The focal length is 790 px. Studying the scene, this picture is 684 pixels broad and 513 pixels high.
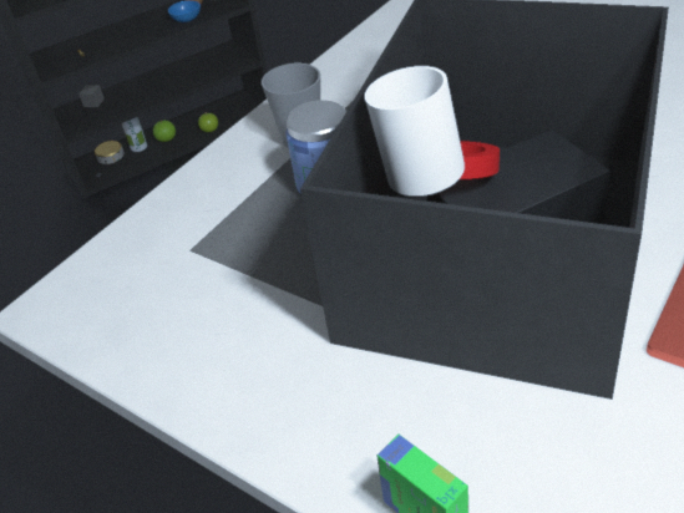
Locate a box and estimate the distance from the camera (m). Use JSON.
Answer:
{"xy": [424, 493], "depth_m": 0.655}

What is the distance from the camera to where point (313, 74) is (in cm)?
113.4

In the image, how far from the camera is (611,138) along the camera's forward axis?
1.04m

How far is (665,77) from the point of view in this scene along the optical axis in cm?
119.0

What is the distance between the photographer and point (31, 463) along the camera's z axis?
170.8 cm

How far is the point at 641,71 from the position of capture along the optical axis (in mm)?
961

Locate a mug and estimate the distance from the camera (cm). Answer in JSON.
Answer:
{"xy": [415, 130], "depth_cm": 77.1}

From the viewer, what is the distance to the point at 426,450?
30.39 inches

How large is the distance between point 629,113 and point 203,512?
1.10 m

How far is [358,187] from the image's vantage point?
0.88 m

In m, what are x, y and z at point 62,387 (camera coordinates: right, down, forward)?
(-0.648, 0.305, 1.852)

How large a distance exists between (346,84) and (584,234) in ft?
2.32

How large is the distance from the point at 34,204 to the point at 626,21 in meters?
1.94

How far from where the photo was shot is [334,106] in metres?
1.02

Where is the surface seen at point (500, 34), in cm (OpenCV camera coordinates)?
(19.9, -28.0, 99.0)
